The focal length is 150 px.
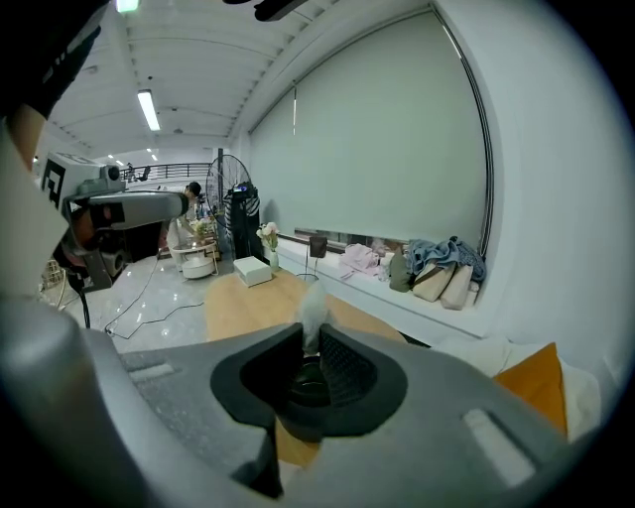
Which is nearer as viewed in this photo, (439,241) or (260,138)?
(439,241)

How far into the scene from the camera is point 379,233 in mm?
1027

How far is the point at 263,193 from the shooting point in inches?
91.73

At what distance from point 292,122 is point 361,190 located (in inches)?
51.42

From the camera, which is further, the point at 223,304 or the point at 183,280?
the point at 183,280

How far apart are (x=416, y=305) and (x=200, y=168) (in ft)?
32.237

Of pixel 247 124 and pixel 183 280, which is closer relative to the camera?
pixel 183 280

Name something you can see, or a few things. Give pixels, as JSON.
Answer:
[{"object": "tea bag", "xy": [313, 312]}, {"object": "teapot", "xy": [310, 384]}]

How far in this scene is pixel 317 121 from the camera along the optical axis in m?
1.185

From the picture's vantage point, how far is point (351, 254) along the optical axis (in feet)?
3.668

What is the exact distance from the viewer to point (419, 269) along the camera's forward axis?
2.151ft

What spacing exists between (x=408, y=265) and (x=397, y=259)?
8.6 centimetres

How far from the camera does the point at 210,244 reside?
1656 millimetres

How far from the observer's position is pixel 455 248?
0.524 meters

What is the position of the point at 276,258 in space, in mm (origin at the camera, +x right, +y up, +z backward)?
(-240, -45, -862)

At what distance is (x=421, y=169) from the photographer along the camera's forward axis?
2.351 ft

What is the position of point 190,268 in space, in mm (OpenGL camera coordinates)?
(-1551, -217, -1526)

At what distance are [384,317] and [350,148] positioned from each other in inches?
48.81
